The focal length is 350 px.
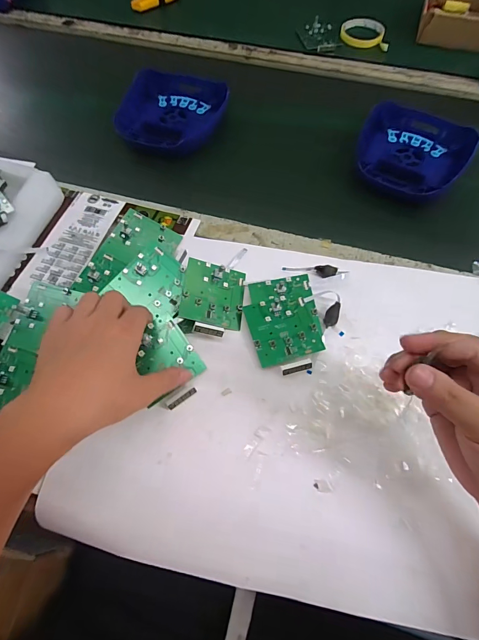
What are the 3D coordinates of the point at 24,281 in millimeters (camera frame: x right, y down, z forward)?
(-276, -50, 445)

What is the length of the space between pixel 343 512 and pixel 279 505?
0.196 ft

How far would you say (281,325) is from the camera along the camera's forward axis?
40.0 centimetres

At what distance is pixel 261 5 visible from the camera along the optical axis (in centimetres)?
72.8

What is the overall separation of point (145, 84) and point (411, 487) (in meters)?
0.711

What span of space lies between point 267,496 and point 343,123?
2.164ft

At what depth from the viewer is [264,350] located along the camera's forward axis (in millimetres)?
389

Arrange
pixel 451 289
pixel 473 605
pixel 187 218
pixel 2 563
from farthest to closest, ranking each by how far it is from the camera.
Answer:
pixel 187 218
pixel 451 289
pixel 2 563
pixel 473 605

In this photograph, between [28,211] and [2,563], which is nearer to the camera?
[2,563]

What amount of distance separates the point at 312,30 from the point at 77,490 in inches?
34.78

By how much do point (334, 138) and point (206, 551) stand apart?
2.305ft

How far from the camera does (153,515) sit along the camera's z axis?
32.4 cm

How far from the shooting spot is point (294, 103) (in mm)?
669

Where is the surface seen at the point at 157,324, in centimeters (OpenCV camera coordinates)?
(-9.3, 0.5, 39.1)

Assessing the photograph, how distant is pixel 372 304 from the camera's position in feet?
1.418

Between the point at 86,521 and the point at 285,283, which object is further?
the point at 285,283

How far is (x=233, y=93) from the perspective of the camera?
2.227 ft

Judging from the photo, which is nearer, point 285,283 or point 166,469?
point 166,469

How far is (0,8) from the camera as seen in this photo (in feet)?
2.413

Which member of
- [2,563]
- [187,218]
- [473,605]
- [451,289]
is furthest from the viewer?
[187,218]

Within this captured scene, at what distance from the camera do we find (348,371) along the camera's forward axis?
1.262 feet

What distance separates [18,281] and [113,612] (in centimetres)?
44.0

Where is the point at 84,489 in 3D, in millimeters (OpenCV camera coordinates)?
(-145, 158, 323)
